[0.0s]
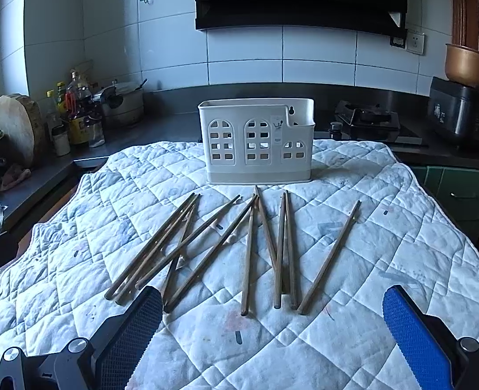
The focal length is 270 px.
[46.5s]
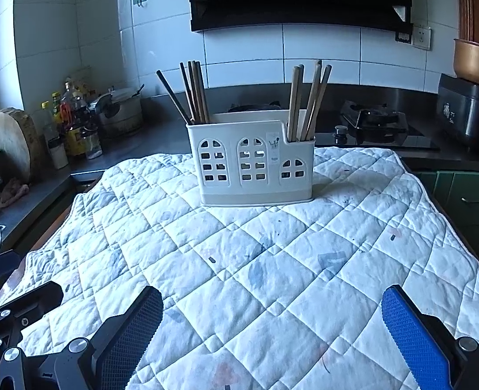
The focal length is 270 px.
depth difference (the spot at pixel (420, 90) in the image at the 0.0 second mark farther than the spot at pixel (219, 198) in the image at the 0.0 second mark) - 0.586 m
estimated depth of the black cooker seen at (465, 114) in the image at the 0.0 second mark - 0.658 m
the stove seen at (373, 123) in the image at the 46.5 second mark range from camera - 0.821 m
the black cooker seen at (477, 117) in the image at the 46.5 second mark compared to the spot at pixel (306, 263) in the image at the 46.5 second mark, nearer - the spot at pixel (306, 263) in the image at the 46.5 second mark
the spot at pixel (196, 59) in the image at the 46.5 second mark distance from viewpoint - 1.068 m
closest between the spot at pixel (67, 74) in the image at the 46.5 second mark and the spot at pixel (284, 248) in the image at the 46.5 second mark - the spot at pixel (284, 248) in the image at the 46.5 second mark
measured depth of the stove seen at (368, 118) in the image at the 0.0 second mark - 0.871 m
